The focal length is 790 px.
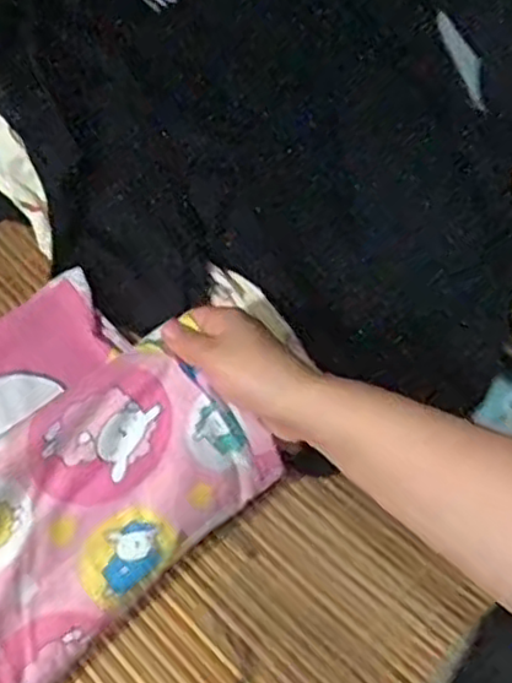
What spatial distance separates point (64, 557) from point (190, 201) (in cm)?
28.4

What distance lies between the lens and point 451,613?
0.516 meters

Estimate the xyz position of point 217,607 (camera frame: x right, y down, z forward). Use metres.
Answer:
(-0.025, 0.169, 0.518)

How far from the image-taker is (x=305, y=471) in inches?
22.77

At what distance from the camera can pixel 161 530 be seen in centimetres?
49.0

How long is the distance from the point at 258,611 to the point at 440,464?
0.582ft

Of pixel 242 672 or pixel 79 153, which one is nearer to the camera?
pixel 242 672

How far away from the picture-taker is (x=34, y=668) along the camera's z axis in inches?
18.12

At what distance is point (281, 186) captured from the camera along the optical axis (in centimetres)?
58.6

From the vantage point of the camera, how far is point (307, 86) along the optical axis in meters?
0.559

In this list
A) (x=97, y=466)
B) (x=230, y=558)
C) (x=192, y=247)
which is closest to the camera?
(x=97, y=466)

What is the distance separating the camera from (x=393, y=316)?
1.873ft

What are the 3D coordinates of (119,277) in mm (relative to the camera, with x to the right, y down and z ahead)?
(-111, -52, 633)

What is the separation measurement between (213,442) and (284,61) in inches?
11.09

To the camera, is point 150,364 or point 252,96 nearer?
point 150,364

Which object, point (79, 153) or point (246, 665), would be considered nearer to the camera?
point (246, 665)

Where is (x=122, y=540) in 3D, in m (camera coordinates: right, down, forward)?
(-0.081, 0.119, 0.483)

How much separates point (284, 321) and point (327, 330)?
0.107 feet

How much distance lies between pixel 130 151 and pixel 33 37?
0.467ft

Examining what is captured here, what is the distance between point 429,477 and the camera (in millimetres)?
418

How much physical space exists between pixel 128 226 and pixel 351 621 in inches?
13.10

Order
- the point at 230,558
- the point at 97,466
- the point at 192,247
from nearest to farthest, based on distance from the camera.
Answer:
the point at 97,466 → the point at 230,558 → the point at 192,247

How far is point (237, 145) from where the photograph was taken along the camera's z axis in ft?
1.946
